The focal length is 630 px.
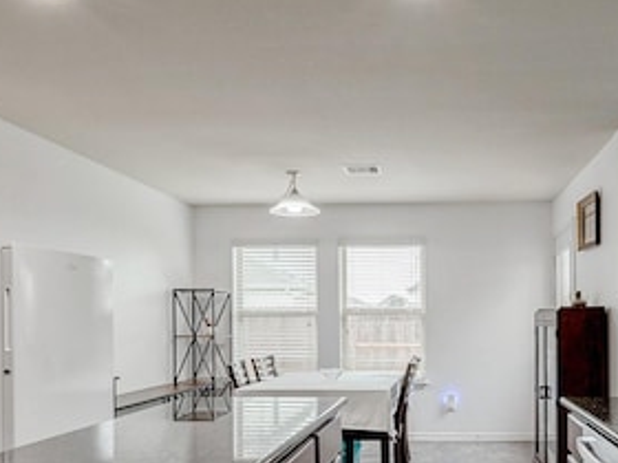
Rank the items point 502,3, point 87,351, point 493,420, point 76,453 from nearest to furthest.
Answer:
point 76,453 → point 502,3 → point 87,351 → point 493,420

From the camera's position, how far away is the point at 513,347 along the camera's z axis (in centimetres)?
636

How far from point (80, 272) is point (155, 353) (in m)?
2.67

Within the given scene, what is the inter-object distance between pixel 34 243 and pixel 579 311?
147 inches

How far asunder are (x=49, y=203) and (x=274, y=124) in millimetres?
1717

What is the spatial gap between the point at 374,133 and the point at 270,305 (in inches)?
125

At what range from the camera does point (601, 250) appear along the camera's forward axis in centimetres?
451

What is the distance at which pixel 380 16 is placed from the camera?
2673 mm

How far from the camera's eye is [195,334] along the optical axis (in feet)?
21.6

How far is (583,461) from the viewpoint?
84.0 inches

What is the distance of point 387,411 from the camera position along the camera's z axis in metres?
4.42

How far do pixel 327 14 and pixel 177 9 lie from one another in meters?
0.58

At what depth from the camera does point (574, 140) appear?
4293 mm

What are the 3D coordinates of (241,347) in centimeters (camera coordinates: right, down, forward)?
(-69, 129, 703)

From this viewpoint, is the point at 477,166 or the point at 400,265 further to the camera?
the point at 400,265

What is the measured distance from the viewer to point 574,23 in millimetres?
2600

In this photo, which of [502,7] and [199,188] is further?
[199,188]

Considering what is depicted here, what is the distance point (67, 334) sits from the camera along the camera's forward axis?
11.5ft

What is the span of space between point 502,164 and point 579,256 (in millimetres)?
1100

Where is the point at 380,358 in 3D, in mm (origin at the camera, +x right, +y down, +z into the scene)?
(787, 1374, 6677)

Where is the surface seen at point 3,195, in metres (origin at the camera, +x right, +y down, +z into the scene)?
(-1.81, -0.18, 4.35)

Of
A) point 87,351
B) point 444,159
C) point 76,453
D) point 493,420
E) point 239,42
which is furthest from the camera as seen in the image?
point 493,420

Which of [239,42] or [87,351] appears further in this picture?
[87,351]
